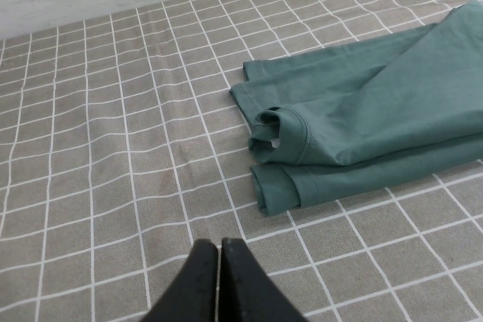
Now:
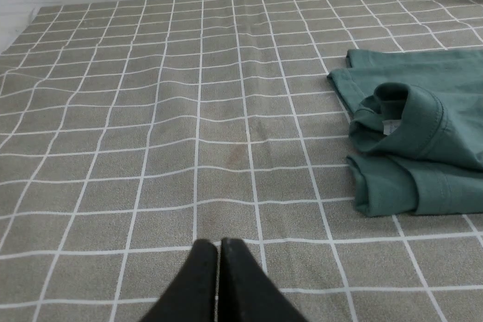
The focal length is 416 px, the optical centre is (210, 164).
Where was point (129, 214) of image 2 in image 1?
[88, 253]
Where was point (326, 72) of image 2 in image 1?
[228, 86]
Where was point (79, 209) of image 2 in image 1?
[46, 257]
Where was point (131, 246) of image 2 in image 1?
[96, 280]
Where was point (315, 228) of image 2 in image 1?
[233, 233]
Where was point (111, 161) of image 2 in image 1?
[62, 207]
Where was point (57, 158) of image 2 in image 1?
[14, 213]
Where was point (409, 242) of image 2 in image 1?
[299, 230]
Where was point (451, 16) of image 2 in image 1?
[326, 10]
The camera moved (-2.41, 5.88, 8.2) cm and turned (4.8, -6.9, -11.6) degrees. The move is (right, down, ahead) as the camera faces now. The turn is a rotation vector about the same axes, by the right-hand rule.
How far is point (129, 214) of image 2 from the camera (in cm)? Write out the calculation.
In image 1: (88, 253)
Lens distortion: small
Without the rotation = (88, 253) rotated by (-4.8, 6.9, 11.6) degrees = (120, 265)
Disparity in y = 265 − 214 = 51 px
Pixels from centre = 265 − 164 = 101 px
Depth = (focal length × move down − pixels from centre × move ahead) / disparity = (416 × 5.88 − 101 × 8.2) / 51 = (2446.08 − 828.2) / 51 = 1617.88 / 51 = 31.7 cm
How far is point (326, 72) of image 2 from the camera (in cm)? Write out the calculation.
In image 1: (228, 86)
Lens distortion: small
Without the rotation = (228, 86) rotated by (-4.8, 6.9, 11.6) degrees = (290, 131)
Disparity in y = 131 − 72 = 59 px
Pixels from centre = 131 − 164 = -33 px
Depth = (focal length × move down − pixels from centre × move ahead) / disparity = (416 × 5.88 − (-33) × 8.2) / 59 = (2446.08 − (-270.6)) / 59 = 2716.68 / 59 = 46.0 cm
